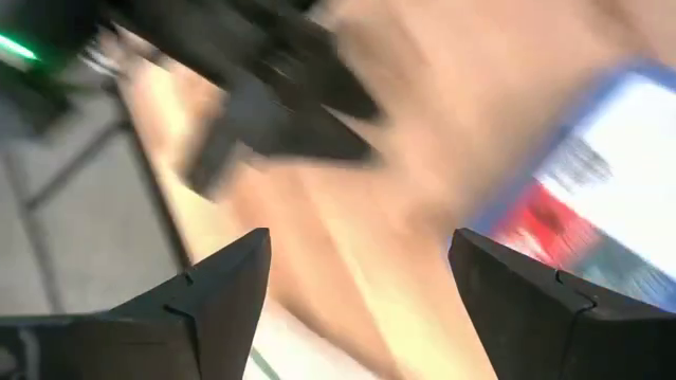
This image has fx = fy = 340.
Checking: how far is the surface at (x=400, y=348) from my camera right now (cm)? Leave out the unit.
27.3

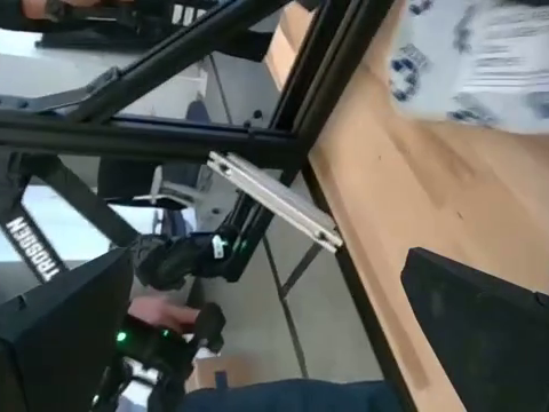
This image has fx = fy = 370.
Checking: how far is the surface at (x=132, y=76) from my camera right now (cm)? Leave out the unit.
30.5

